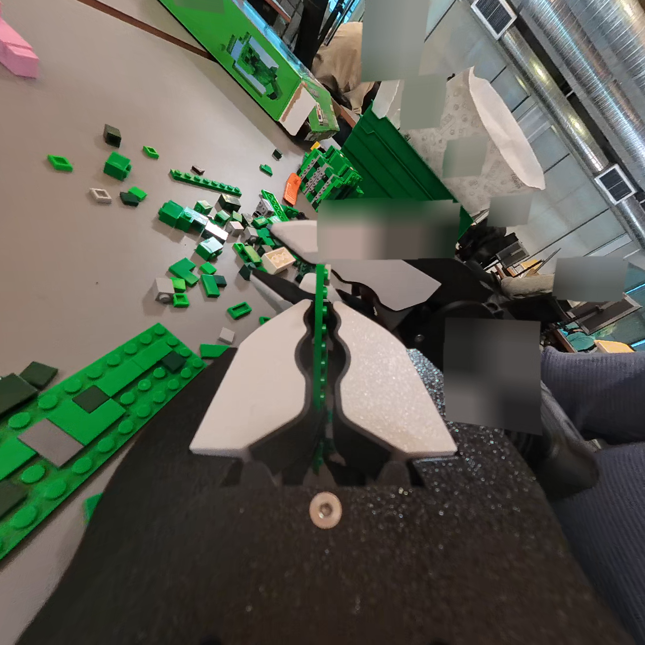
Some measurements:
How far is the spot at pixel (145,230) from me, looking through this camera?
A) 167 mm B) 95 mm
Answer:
A) 167 mm
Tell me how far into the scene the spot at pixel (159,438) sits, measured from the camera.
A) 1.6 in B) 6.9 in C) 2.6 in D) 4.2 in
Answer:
C) 2.6 in
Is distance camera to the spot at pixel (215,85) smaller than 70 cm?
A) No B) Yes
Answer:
B) Yes
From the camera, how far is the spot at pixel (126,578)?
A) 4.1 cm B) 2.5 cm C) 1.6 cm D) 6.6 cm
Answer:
A) 4.1 cm
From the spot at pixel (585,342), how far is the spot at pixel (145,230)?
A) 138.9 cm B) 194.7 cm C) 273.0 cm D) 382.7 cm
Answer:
D) 382.7 cm
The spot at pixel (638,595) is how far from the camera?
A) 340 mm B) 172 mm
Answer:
B) 172 mm
